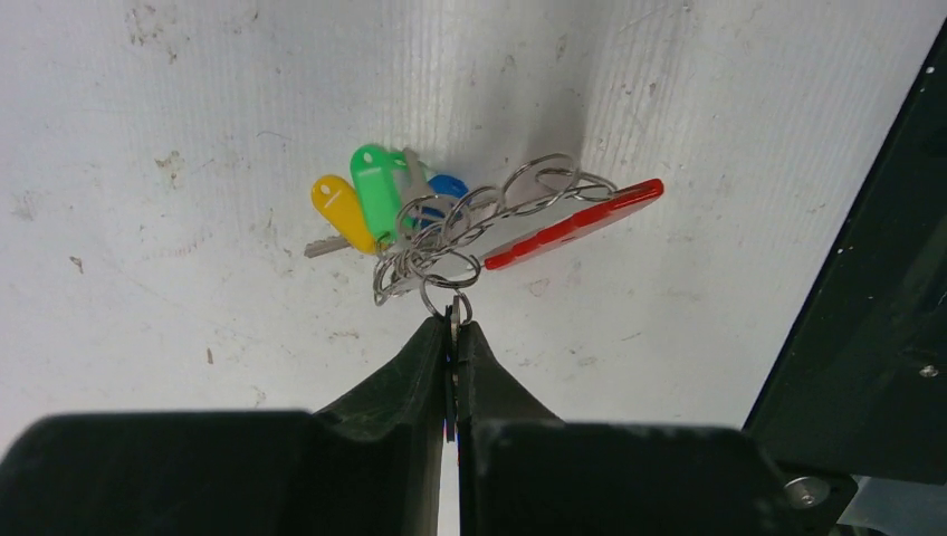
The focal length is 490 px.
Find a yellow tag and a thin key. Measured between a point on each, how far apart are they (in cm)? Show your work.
Yellow tag: at (336, 206), depth ≈ 25.5 cm
Thin key: at (329, 245), depth ≈ 26.8 cm
Gap in the image plane ≈ 2.1 cm
Depth gap = 26.8 − 25.5 = 1.3 cm
Straight-line distance = √(gap in the image plane² + depth gap²) = √(2.1² + 1.3²) = 2.5 cm
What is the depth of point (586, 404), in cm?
30.6
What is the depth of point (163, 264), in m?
0.281
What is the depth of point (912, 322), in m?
0.261
